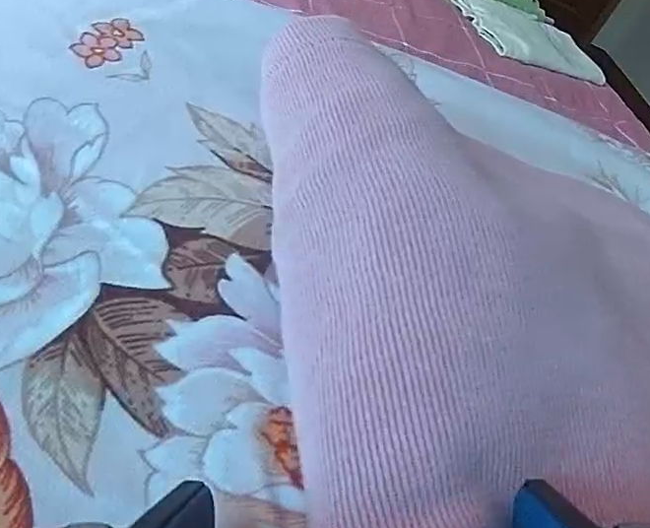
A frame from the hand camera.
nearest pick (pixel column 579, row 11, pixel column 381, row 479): pixel column 381, row 479
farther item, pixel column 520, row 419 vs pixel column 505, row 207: pixel column 505, row 207
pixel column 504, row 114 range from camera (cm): 37.7
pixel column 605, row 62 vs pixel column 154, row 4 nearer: pixel column 154, row 4
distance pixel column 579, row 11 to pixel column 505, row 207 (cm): 338.4
